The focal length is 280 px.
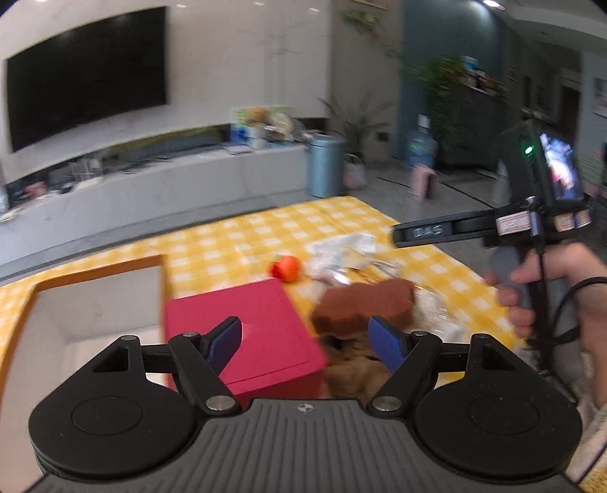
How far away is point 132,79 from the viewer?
3.990 ft

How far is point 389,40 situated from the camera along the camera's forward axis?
188.2 cm

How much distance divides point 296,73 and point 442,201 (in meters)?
1.424

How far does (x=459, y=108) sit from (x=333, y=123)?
136.3cm

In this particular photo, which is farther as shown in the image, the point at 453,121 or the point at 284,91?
the point at 453,121

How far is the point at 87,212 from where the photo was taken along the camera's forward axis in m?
1.342

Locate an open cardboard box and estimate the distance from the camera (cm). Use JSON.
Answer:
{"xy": [95, 303], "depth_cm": 30.2}

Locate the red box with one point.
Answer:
(247, 325)

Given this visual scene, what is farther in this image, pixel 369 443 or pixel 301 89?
pixel 301 89

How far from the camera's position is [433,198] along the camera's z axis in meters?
1.950

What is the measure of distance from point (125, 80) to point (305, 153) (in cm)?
130.0

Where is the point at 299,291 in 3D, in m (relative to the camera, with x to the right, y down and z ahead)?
(-0.007, 0.060, 0.438)

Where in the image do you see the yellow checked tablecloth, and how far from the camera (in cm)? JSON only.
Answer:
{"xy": [242, 235], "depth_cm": 58.4}

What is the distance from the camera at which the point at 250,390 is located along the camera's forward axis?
0.567ft

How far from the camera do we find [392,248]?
54.8cm

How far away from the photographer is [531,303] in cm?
16.6

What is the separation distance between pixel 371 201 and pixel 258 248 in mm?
1448

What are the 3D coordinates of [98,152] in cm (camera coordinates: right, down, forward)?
(-134.3, -65.8, 140.8)

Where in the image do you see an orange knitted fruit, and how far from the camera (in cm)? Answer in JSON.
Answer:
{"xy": [285, 267], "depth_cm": 44.3}

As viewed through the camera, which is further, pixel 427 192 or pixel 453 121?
pixel 453 121

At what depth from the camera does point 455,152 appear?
2488mm
